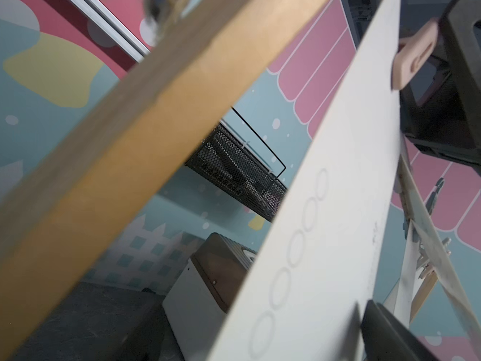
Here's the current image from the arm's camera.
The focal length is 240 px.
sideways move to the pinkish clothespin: Right 8.1 cm
